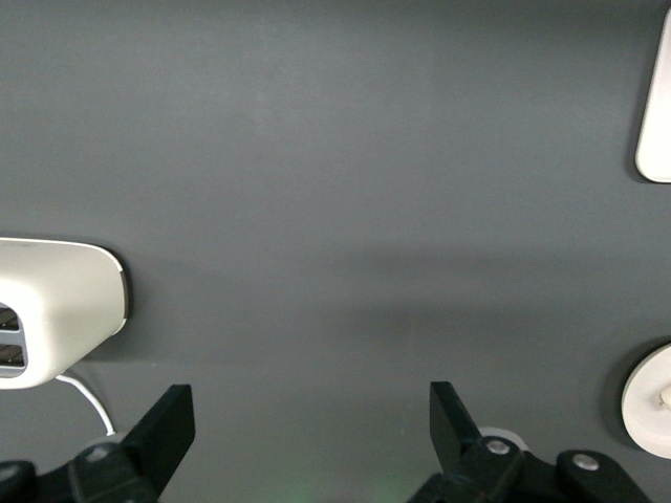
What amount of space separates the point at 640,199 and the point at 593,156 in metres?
0.090

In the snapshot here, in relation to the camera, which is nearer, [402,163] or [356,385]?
[402,163]

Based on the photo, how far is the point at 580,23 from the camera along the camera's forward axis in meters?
0.488

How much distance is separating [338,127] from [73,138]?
34.5 centimetres

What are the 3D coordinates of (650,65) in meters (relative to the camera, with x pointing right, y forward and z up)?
(0.385, 0.498, 0.235)

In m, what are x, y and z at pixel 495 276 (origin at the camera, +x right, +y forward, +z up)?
(0.218, 0.565, -0.028)

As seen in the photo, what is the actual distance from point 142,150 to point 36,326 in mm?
247

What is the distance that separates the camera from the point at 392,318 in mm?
581

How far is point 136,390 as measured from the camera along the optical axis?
0.614 metres

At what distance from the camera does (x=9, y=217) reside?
21.69 inches

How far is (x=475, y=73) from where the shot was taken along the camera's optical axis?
502 millimetres

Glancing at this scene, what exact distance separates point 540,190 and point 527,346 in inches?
8.91

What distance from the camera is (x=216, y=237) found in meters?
0.556

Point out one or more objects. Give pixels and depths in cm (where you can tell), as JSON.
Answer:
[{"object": "white cord", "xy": [93, 403]}, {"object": "toaster", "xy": [58, 311], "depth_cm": 42.2}]

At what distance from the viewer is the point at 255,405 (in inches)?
24.33

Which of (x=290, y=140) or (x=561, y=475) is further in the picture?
(x=290, y=140)

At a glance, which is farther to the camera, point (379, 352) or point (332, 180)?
point (379, 352)

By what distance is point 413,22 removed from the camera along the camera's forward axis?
0.489 metres
